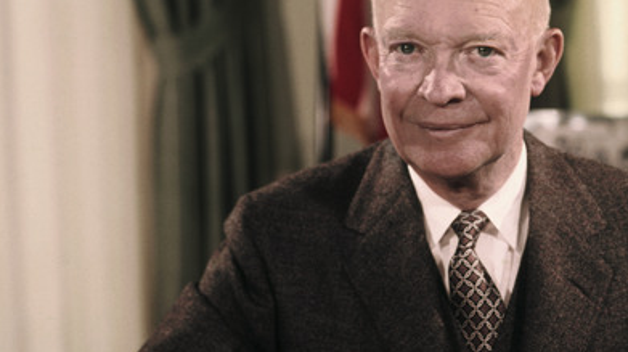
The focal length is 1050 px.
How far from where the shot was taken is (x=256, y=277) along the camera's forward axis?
1597 mm

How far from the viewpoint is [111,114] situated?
4654 mm

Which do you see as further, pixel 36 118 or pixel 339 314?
pixel 36 118

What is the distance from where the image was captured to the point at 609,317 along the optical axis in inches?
59.2

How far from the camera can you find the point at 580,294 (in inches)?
58.9

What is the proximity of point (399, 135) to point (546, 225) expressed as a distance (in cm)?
28

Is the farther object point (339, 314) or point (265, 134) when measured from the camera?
point (265, 134)

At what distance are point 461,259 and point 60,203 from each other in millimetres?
3304

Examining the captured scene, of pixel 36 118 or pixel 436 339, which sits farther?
pixel 36 118

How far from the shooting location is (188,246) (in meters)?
4.49

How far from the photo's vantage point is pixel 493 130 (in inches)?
57.5

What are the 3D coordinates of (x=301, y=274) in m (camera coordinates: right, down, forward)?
(-0.02, 0.15, 1.60)

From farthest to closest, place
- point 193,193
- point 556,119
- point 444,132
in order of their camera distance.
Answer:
point 193,193
point 556,119
point 444,132

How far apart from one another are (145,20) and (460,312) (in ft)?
10.9

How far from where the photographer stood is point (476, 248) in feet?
5.13

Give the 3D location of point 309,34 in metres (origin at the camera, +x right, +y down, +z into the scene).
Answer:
(-0.02, -0.64, 4.78)

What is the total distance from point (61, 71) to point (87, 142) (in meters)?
0.32

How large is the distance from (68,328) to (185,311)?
10.4 ft

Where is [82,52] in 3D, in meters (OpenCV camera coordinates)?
(-0.99, -0.53, 4.60)

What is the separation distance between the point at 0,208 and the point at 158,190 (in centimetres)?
66

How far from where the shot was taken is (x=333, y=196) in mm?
1670

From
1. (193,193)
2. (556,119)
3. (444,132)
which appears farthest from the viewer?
(193,193)

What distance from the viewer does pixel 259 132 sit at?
462cm
